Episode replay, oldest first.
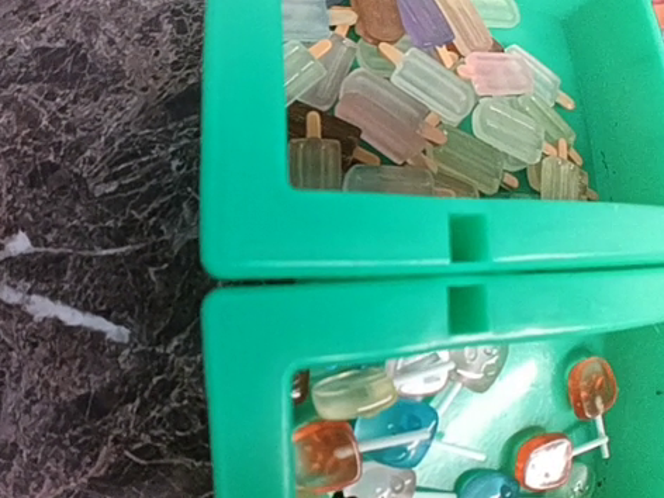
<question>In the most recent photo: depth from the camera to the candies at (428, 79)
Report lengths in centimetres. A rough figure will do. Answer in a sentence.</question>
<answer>From the lens, the candies at (428, 79) are about 15 centimeters away.</answer>
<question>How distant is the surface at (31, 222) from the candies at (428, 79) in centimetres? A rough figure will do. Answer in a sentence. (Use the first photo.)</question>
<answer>Going straight from the candies at (428, 79) to the surface at (31, 222) covers 13 centimeters.</answer>
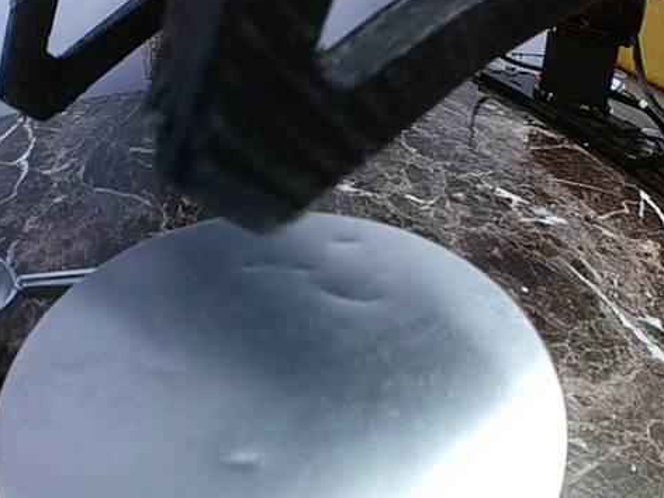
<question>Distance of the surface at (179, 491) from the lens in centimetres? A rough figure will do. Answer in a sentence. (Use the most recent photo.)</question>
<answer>The surface at (179, 491) is at a depth of 5 centimeters.</answer>
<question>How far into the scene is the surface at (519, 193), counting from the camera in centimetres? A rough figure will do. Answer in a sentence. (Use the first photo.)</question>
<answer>Along the camera's viewing axis, the surface at (519, 193) is 16 centimeters out.</answer>
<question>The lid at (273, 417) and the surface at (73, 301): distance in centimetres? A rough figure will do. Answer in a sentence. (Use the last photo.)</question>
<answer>The lid at (273, 417) and the surface at (73, 301) sit about 4 centimeters from each other.</answer>
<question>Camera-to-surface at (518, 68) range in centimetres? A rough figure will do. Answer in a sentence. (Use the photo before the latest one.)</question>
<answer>Along the camera's viewing axis, the surface at (518, 68) is 16 centimeters out.</answer>
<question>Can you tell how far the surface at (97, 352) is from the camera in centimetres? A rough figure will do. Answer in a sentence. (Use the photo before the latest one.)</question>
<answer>The estimated depth of the surface at (97, 352) from the camera is 12 centimeters.</answer>
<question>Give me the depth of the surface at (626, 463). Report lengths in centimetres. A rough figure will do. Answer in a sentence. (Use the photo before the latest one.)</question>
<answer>Seen from the camera, the surface at (626, 463) lies at a depth of 15 centimeters.</answer>
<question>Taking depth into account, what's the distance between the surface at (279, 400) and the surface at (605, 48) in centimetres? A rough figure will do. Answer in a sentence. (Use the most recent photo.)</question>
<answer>The straight-line distance between the surface at (279, 400) and the surface at (605, 48) is 39 centimeters.</answer>
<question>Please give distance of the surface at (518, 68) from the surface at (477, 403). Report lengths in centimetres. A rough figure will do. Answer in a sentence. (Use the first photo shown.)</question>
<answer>The surface at (477, 403) lies at a distance from the surface at (518, 68) of about 12 centimeters.</answer>
